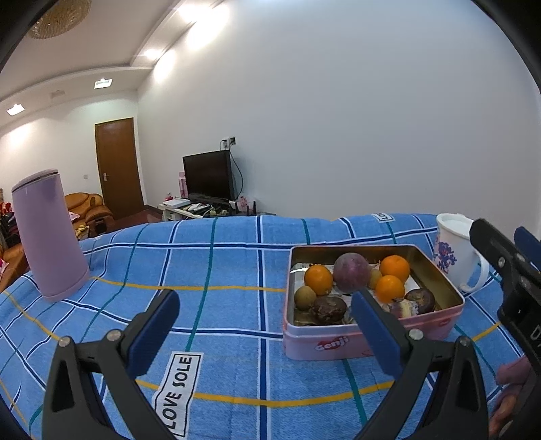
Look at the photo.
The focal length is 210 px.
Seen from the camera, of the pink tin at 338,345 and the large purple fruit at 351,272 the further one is the large purple fruit.
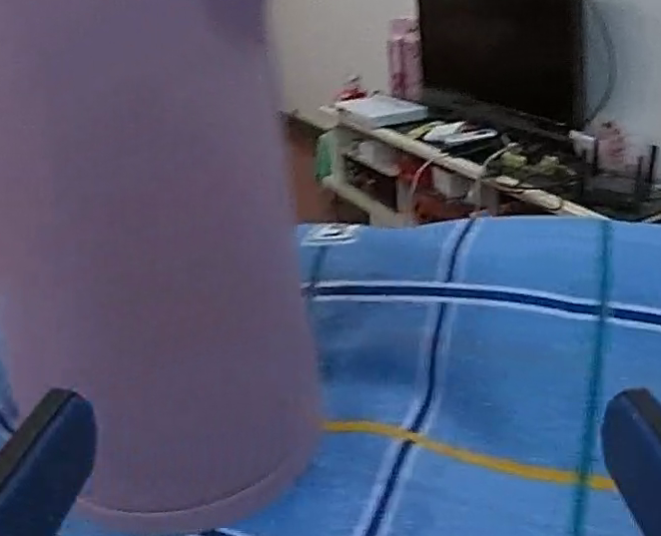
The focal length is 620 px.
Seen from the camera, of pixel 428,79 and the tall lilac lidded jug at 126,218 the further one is pixel 428,79.
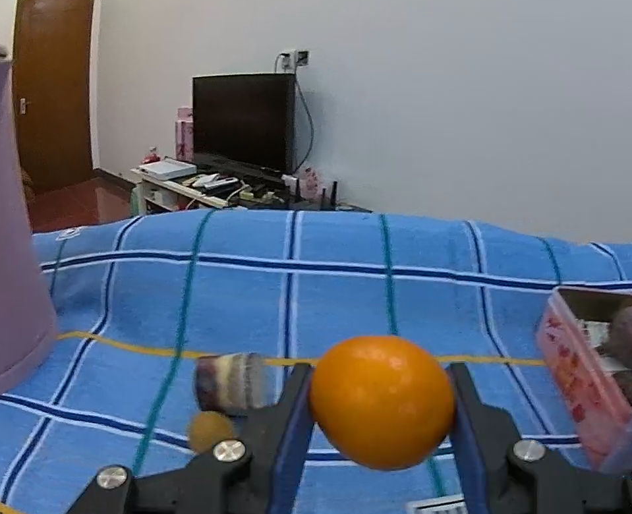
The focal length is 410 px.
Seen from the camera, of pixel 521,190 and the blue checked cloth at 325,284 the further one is pixel 521,190.
